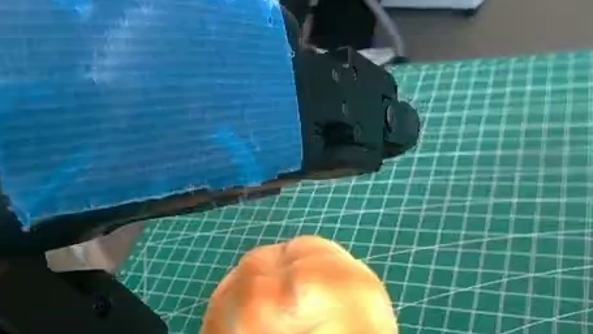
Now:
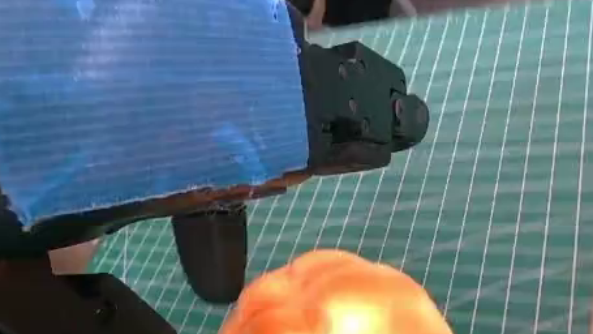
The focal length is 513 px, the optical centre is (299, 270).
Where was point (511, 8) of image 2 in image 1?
[515, 61]
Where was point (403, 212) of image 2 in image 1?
[420, 256]
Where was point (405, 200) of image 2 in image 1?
[422, 244]
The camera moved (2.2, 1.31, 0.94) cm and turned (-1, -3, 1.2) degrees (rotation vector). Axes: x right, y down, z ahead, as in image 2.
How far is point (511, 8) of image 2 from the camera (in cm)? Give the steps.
Same point in image 1: (515, 61)
Lens distortion: small
With the camera's turn undone = (515, 61) rotated by (1, 3, -1.2) degrees = (544, 40)
Disparity in x = 544 - 511 = 33 px
Pixels from centre = 544 - 299 = 245 px
Depth = (focal length × move right - pixels from centre × move ahead) / disparity = (513 × 2.2 - 245 × 0.94) / 33 = (1128.6 - 230.3) / 33 = 898.3 / 33 = 27.2 cm
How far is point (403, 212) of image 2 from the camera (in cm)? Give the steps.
Same point in image 1: (420, 256)
Lens distortion: small
With the camera's turn undone = (420, 256) rotated by (1, 3, -1.2) degrees = (448, 244)
Disparity in x = 448 - 403 = 45 px
Pixels from centre = 448 - 299 = 149 px
Depth = (focal length × move right - pixels from centre × move ahead) / disparity = (513 × 2.2 - 149 × 0.94) / 45 = (1128.6 - 140.06) / 45 = 988.54 / 45 = 22.0 cm
